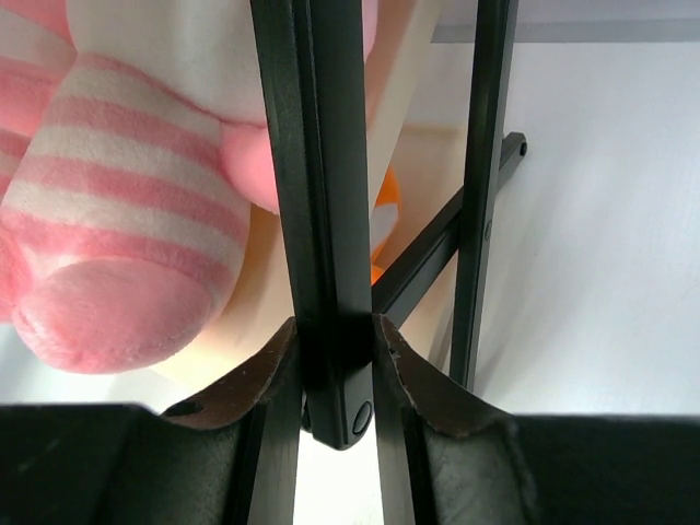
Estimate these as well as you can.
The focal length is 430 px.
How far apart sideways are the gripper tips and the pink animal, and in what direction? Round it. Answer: Approximately 6 cm left.
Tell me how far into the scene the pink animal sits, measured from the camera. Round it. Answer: 13 cm, roughly.
